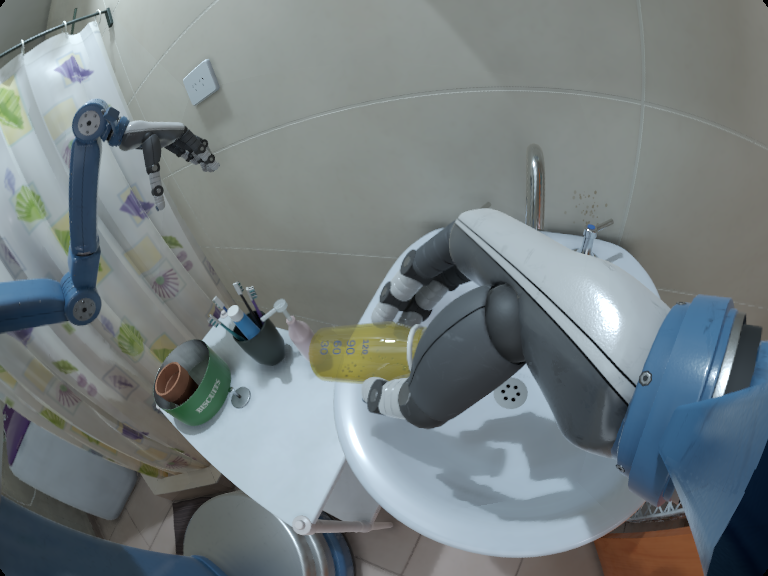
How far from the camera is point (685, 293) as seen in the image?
0.351 meters

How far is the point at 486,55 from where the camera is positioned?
28.0 centimetres

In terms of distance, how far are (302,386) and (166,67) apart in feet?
2.875

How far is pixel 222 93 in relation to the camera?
0.463m

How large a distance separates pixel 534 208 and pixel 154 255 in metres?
0.985

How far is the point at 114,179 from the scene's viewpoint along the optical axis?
528 millimetres

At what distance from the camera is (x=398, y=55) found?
1.061ft

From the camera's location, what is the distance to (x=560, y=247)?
0.302ft

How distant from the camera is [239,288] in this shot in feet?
1.724

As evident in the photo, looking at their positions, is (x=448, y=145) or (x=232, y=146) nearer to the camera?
(x=448, y=145)

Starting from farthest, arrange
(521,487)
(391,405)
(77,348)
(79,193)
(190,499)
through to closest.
1. (190,499)
2. (77,348)
3. (79,193)
4. (521,487)
5. (391,405)

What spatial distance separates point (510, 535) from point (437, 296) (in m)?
0.234

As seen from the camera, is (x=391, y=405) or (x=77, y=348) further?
(x=77, y=348)

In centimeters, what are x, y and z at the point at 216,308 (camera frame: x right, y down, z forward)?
(-64.4, 7.9, 97.2)

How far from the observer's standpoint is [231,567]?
0.481 m

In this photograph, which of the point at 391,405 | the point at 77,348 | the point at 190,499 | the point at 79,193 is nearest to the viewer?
the point at 391,405

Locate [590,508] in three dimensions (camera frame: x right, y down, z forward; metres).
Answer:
(0.193, 0.206, 0.160)

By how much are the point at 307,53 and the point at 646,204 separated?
2.000 feet

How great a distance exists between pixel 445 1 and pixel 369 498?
101.5 cm

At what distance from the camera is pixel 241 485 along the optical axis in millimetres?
395

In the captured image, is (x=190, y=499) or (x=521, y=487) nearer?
(x=521, y=487)

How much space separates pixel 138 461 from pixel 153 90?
1453 millimetres

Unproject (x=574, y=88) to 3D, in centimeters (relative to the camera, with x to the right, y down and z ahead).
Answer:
(25.5, -26.7, 25.8)
